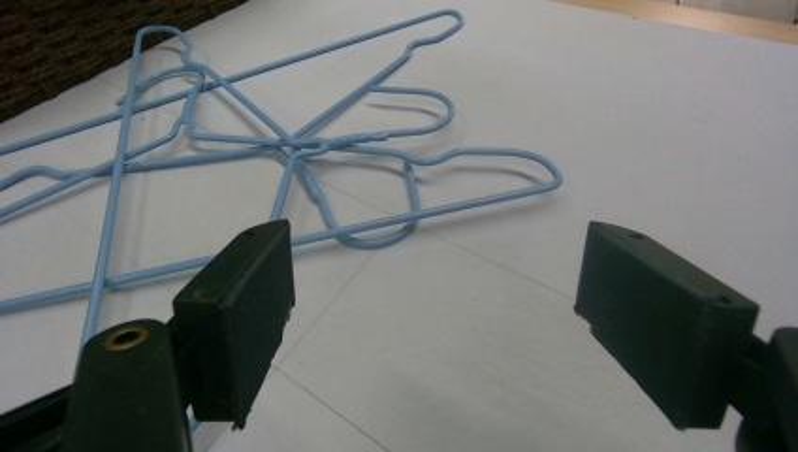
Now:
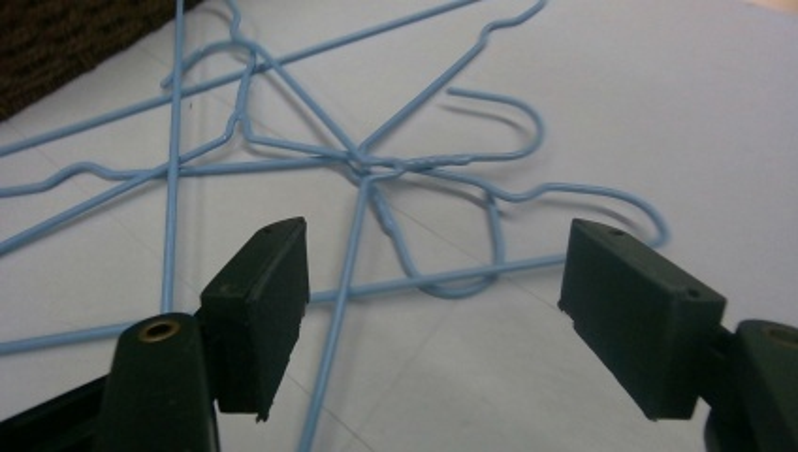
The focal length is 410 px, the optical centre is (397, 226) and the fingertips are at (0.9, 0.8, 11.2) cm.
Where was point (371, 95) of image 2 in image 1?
[306, 98]
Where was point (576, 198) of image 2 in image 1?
[485, 162]
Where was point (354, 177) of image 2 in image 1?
[285, 160]
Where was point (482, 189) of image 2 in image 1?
[400, 159]
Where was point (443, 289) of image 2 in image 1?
[362, 240]
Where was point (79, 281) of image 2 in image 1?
[18, 261]
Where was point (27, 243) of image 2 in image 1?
out of view
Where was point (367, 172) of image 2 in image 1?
[296, 152]
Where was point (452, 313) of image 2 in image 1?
[371, 261]
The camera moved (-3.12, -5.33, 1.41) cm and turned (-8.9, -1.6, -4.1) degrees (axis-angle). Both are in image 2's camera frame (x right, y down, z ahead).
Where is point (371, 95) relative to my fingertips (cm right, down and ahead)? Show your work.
In image 1: (306, 98)
Lens distortion: small
Corrected for the turn = (306, 98) rotated by (8.9, 1.6, 4.1) degrees = (325, 19)
Disparity in y = 19 - 95 = -76 px
Pixels from centre = 19 - 226 = -207 px
Depth = (focal length * move down - pixels from centre * move ahead) / disparity = (410 * (-5.33) - (-207) * 1.41) / (-76) = (-2185.3 - (-291.87)) / (-76) = -1893.43 / (-76) = 24.9 cm
Right of the camera = (x - centre x) * depth / focal length = (371 - 397) * 24.9 / 410 = -1.6 cm
Down from the camera = (y - centre y) * depth / focal length = (95 - 226) * 24.9 / 410 = -8.0 cm
From the fingertips = (right, down, depth) - fingertips = (-1.6, -8.0, 24.9) - (0.9, 0.8, 11.2) = (-2.5, -8.8, 13.7) cm
Would the fingertips close on that exact spot? no
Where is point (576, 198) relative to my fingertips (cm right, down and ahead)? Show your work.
In image 1: (485, 162)
Lens distortion: small
Corrected for the turn = (485, 162) rotated by (8.9, 1.6, 4.1) degrees = (507, 101)
Disparity in y = 101 - 198 = -97 px
Pixels from centre = 101 - 226 = -125 px
Depth = (focal length * move down - pixels from centre * move ahead) / disparity = (410 * (-5.33) - (-125) * 1.41) / (-97) = (-2185.3 - (-176.25)) / (-97) = -2009.05 / (-97) = 20.7 cm
Right of the camera = (x - centre x) * depth / focal length = (576 - 397) * 20.7 / 410 = 9.0 cm
Down from the camera = (y - centre y) * depth / focal length = (198 - 226) * 20.7 / 410 = -1.4 cm
From the fingertips = (right, down, depth) - fingertips = (9.0, -1.4, 20.7) - (0.9, 0.8, 11.2) = (8.1, -2.2, 9.5) cm
Would the fingertips close on that exact spot? no
